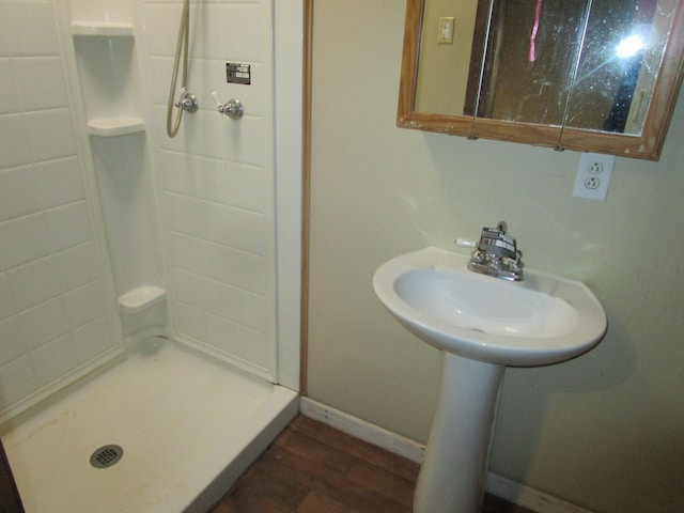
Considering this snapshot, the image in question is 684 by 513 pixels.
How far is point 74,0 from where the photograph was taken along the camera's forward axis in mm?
1472

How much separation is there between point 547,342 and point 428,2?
0.83m

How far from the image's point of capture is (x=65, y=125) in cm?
154

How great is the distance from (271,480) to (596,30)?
5.12 ft

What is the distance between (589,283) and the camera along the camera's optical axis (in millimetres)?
1158

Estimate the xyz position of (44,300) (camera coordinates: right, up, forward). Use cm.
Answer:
(-105, -16, 159)

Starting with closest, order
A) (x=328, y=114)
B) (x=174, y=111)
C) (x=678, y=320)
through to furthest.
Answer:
(x=678, y=320) < (x=328, y=114) < (x=174, y=111)

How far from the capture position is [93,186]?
5.47ft

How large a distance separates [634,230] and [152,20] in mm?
1569

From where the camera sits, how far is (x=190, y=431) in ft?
5.33

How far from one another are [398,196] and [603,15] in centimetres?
63

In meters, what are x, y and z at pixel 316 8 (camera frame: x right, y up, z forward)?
(-0.07, 0.69, 1.25)

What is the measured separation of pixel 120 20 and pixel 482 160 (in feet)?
4.37

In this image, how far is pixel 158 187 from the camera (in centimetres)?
176

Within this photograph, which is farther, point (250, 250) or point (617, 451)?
point (250, 250)

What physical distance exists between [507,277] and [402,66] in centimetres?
60

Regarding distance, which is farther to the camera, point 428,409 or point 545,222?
point 428,409

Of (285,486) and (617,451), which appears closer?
(617,451)

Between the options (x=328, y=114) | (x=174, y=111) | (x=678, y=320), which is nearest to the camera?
(x=678, y=320)

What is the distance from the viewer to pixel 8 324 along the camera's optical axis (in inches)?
58.9

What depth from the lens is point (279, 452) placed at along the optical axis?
1617 mm

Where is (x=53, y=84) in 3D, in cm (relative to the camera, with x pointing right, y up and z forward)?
(-94, 56, 148)

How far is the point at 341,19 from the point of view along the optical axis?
122 centimetres
